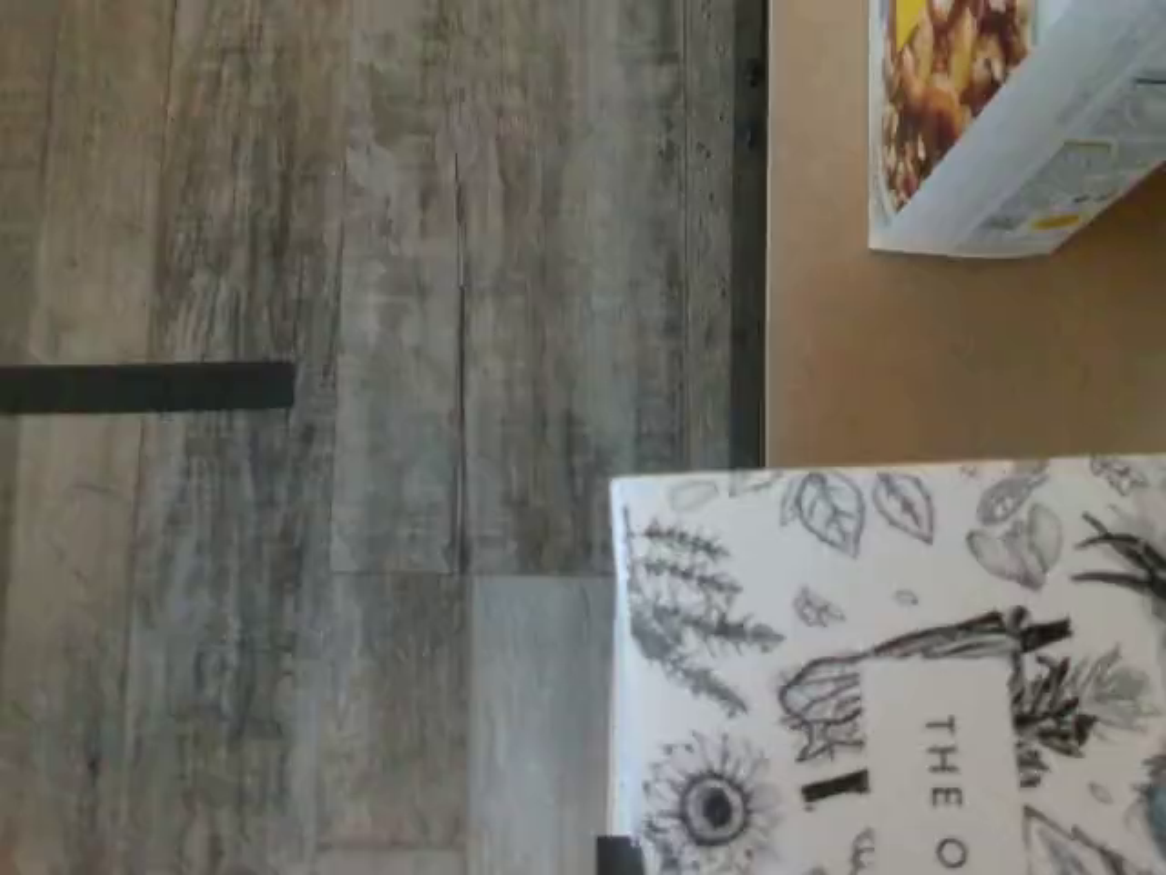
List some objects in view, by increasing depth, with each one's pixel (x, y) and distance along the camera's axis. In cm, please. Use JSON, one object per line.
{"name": "white food box", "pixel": [999, 128], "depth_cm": 26.0}
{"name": "black tape strip", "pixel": [232, 385], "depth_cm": 41.9}

